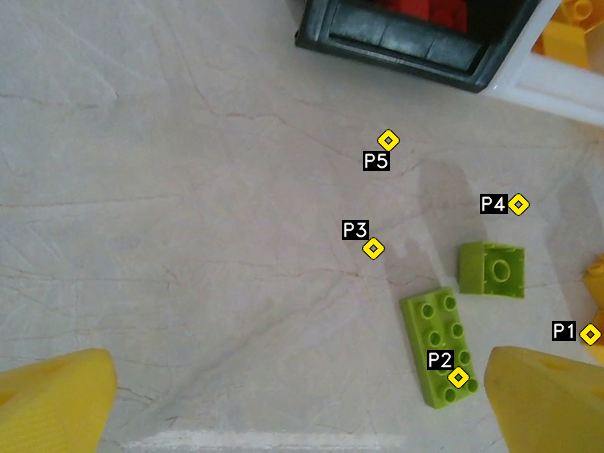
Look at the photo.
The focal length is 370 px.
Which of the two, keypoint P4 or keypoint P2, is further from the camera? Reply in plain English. Keypoint P4 lies farther out.
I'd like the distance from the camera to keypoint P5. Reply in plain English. Close to 232 millimeters.
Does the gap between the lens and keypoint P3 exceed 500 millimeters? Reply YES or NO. NO
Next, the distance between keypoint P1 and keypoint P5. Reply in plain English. About 197 millimeters apart.
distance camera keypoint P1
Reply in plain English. It's 255 millimeters away.
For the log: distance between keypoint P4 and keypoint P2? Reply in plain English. Close to 128 millimeters.
